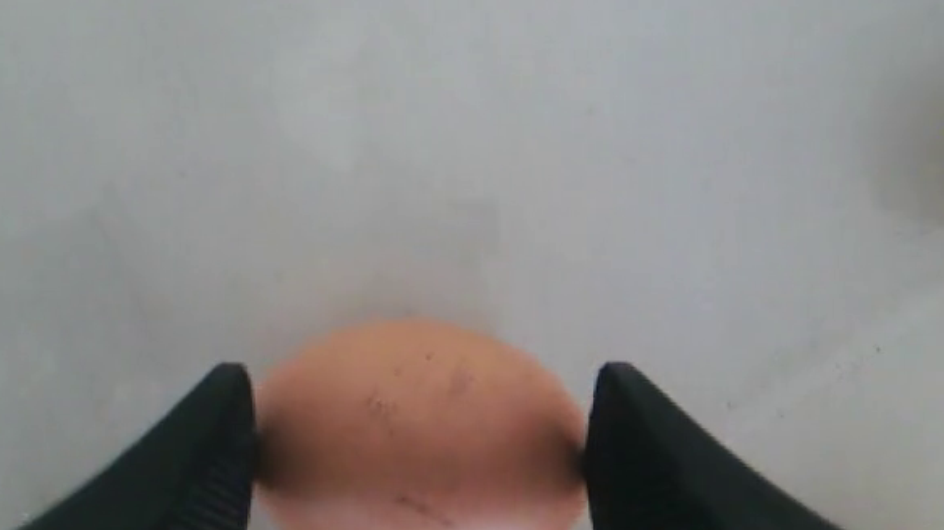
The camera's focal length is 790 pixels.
Centering the tool tip on the brown egg seen at (419,458) calls for a sideways translation of one millimetre to the left.
